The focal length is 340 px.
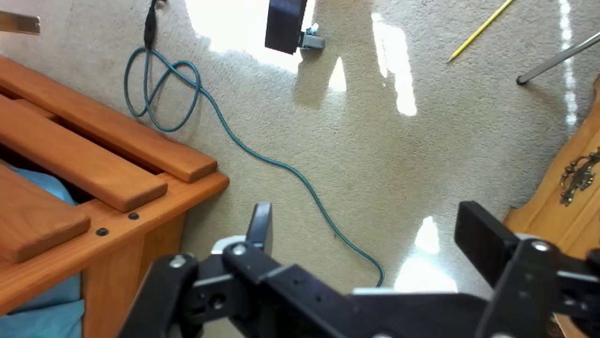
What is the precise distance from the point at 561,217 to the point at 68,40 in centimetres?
129.4

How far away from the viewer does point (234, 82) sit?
89.2 centimetres

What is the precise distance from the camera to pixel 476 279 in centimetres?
83.2

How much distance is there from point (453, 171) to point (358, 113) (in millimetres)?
254

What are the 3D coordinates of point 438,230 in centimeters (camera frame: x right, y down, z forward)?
(32.7, 14.2, 82.9)

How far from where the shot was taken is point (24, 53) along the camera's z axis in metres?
1.09

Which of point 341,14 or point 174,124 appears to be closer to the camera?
point 341,14

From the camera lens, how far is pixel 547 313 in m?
0.08

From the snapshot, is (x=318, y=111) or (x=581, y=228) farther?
(x=318, y=111)

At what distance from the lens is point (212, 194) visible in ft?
3.04

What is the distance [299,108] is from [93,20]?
0.66 m

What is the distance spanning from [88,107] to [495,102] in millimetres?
1056

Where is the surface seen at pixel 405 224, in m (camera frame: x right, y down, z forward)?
(0.254, 0.131, 0.852)

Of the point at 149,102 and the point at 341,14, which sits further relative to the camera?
the point at 149,102

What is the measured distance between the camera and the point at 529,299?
0.278 feet

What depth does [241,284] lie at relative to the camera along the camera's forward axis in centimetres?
10.9

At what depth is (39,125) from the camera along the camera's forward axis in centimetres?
82.2
